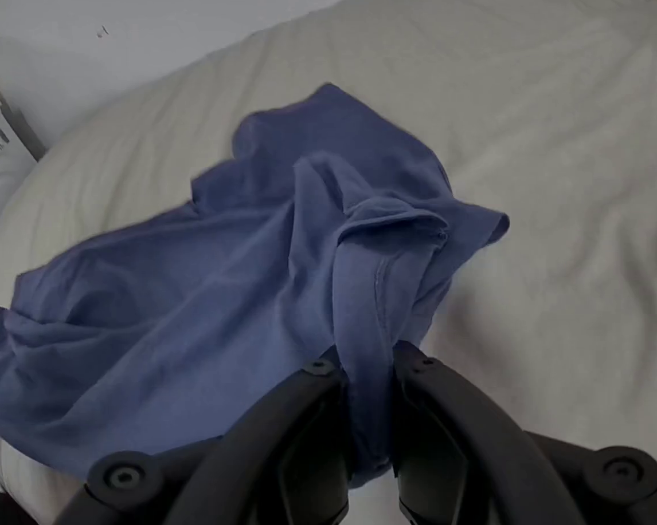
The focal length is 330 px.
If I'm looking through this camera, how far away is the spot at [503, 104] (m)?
0.264m
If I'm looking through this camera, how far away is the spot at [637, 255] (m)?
0.149m
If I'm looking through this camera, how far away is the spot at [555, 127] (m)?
0.228m
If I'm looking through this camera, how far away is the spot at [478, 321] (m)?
0.178m
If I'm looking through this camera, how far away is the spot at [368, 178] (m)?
0.248m
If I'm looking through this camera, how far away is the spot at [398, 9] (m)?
0.527m
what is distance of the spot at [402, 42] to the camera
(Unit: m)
0.411m
